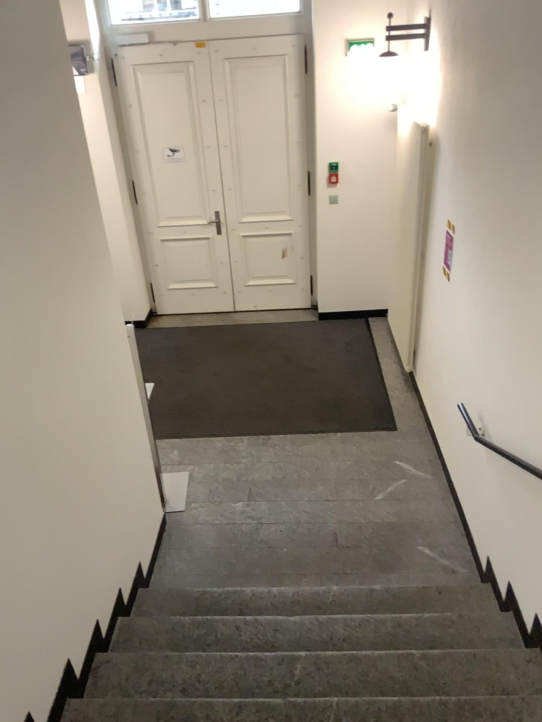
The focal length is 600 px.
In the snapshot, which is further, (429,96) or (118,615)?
(429,96)

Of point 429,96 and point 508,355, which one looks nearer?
point 508,355

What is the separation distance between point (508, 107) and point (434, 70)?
168cm

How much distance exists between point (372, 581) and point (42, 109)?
9.23ft

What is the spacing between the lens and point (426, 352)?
483 centimetres

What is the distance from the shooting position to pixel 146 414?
366 centimetres

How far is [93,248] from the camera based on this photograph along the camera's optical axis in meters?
2.68

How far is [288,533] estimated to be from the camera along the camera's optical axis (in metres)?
3.82

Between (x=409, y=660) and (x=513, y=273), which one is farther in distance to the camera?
(x=513, y=273)

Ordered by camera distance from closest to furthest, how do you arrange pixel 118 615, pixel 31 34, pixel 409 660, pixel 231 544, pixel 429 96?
pixel 31 34, pixel 409 660, pixel 118 615, pixel 231 544, pixel 429 96

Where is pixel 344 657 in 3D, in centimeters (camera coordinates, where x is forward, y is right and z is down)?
(258, 32, 131)

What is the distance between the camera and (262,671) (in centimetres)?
252

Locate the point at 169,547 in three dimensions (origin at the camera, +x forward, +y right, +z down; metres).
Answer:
(3.76, -0.63, 1.22)

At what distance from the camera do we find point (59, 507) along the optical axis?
2.24m

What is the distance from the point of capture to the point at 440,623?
2.86 meters

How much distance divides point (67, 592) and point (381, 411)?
3.13m

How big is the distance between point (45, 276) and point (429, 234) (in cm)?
330

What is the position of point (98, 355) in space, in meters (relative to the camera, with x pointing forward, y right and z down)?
(2.73, -0.78, 0.01)

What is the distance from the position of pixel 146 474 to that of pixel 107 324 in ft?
3.49

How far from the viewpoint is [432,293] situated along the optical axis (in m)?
4.60

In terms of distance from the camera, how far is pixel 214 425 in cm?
488

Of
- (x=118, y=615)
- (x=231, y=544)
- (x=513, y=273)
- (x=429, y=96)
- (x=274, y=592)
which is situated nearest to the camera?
(x=513, y=273)

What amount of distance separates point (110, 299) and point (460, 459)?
2.26 meters
